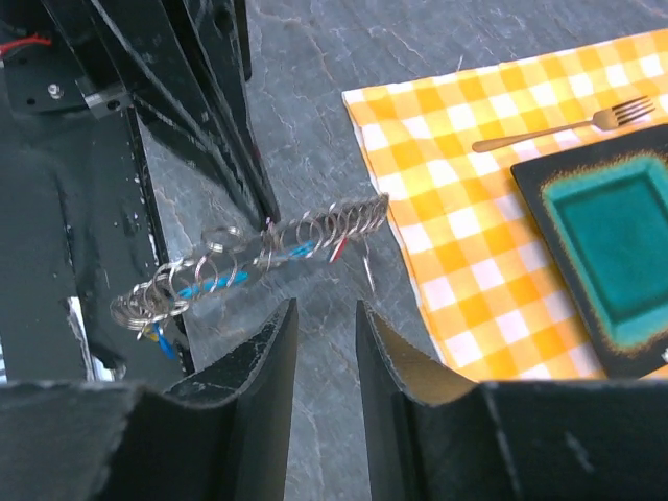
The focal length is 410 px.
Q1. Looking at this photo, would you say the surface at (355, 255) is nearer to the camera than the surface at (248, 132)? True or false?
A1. False.

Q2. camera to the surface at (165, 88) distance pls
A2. Its depth is about 14.5 centimeters.

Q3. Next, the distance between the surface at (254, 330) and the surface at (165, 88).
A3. approx 21.1 centimeters

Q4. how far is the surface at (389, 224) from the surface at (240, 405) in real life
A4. Roughly 30.7 centimeters.

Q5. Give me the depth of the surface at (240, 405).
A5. The camera is 6.0 centimeters from the surface at (240, 405).

